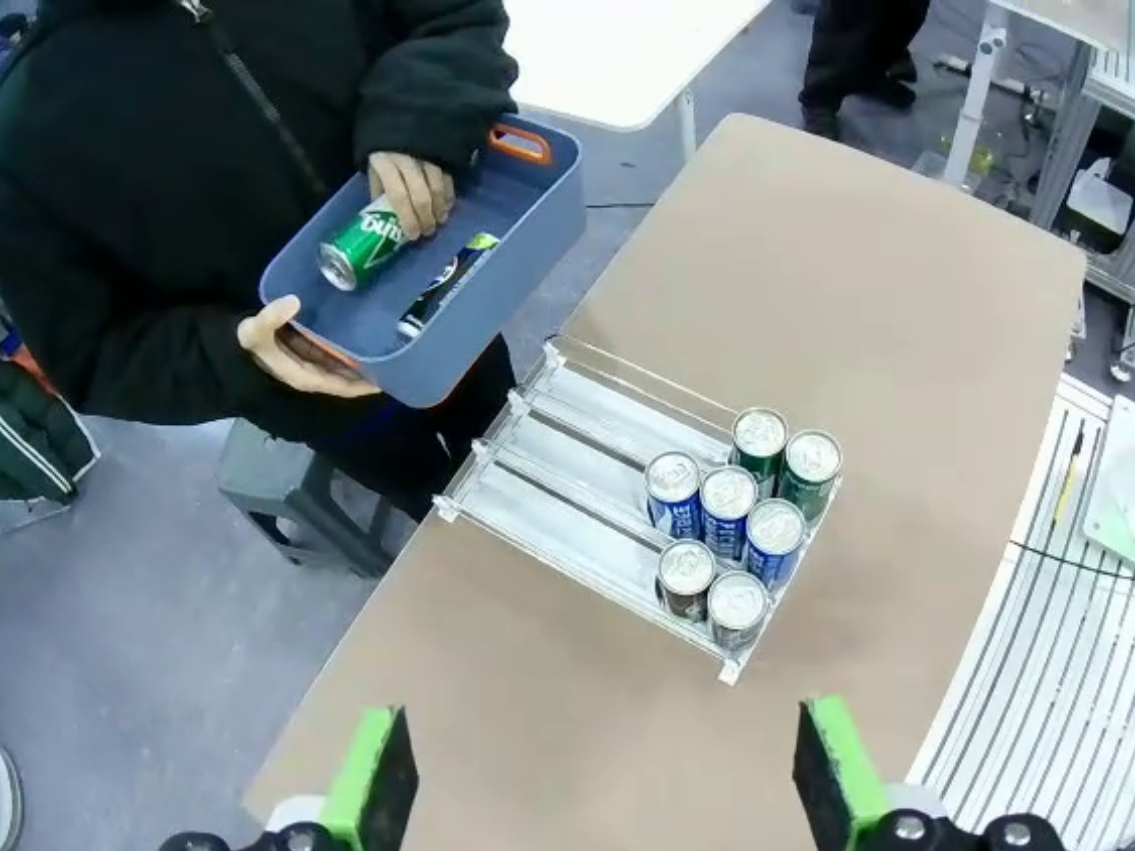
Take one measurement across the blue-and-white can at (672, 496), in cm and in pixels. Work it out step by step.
Physical size ≈ 4.5 cm
Edges: (648, 496), (698, 496)
Apparent size = 698 - 648 = 50 px
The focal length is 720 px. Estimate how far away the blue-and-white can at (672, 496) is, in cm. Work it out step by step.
Distance = focal length × physical size / apparent size = 720 × 4.5 / 50 = 64.8 cm
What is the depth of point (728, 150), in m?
0.99
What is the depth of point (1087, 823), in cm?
69.5
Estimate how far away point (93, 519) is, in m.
1.96
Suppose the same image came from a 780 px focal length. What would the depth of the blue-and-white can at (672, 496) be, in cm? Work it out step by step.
Distance = focal length × physical size / apparent size = 780 × 4.5 / 50 = 70.2 cm
